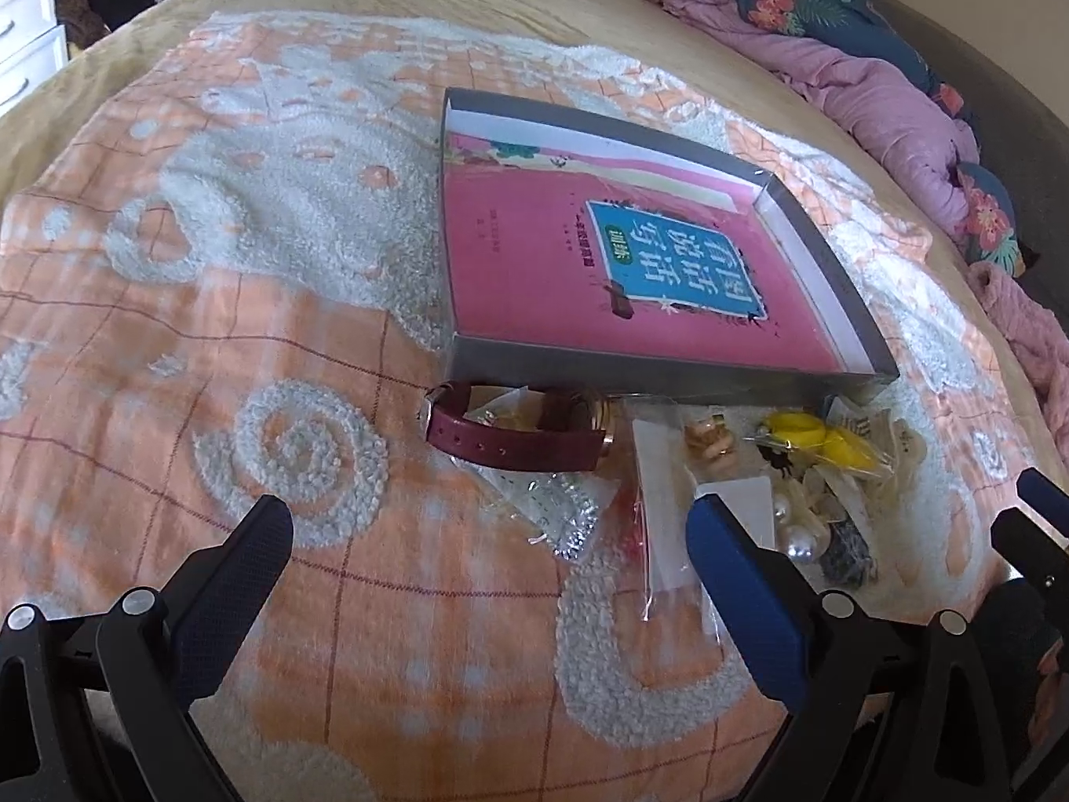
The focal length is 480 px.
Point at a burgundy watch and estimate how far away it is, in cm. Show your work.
Pixel: (571, 438)
Edge pixels: (424, 421), (612, 437)
Size in pixels = √((612 - 424)² + (437 - 421)²) = 189 px
Real size ≈ 6.9 cm
Depth = focal length · real size / size in pixels = 480 · 6.9 / 189 = 17.5 cm
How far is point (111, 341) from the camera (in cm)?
17.4
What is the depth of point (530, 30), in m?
0.578
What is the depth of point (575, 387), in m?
0.200
